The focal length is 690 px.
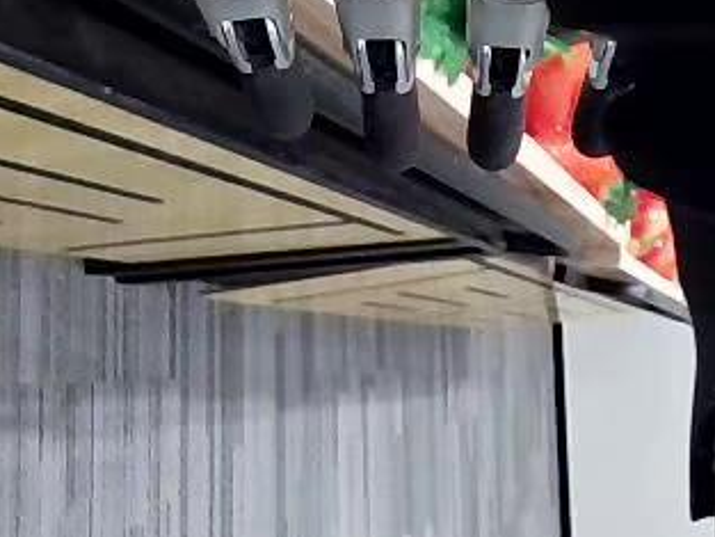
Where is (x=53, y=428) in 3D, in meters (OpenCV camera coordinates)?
(-0.313, 0.172, 0.843)

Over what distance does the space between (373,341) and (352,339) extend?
68 mm

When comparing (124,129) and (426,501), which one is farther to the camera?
(426,501)

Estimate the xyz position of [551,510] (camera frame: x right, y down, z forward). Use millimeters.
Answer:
(598, 759, 2075)

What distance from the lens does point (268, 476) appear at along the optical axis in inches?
42.97

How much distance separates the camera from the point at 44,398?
2.754 feet

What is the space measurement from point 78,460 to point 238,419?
0.770 feet

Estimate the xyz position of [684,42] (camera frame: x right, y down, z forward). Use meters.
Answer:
(0.026, -0.018, 0.051)

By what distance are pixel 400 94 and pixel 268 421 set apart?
97.7cm

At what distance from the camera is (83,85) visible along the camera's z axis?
0.311 metres

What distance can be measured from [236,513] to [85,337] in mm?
334

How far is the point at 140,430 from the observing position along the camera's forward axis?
0.927m

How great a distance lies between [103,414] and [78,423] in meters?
0.030

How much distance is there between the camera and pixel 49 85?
31.6cm

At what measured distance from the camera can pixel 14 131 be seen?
38.9 centimetres

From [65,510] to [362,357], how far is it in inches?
22.40

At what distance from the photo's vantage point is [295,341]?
3.814ft

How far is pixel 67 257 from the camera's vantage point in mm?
871

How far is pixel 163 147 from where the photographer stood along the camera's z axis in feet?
1.304
